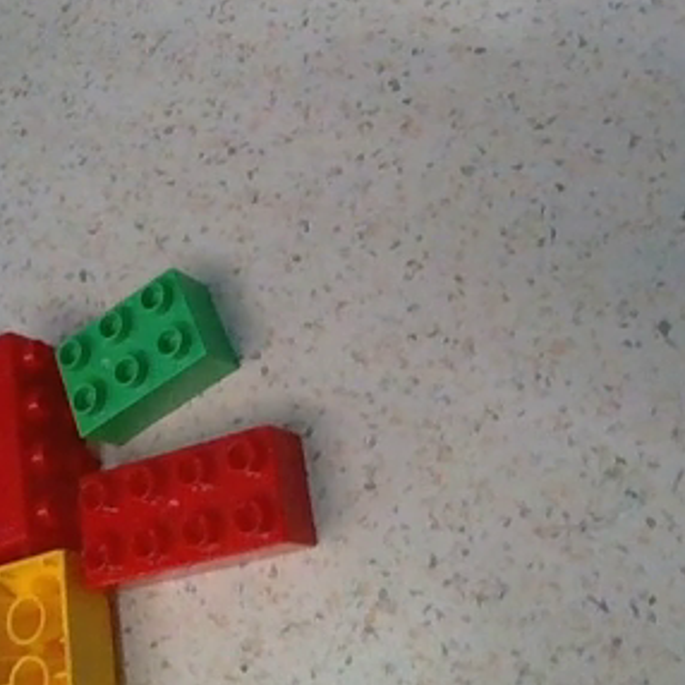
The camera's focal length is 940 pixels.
[request] If you ran np.fliplr on the photo, which side would the green brick at (x=156, y=348) appear on, left or right?
[reply] right
[request] In a 1x2 grid whose cells are indexed by decreasing x, which cell contains the green brick at (x=156, y=348), column 0 or column 1?
[reply] column 1
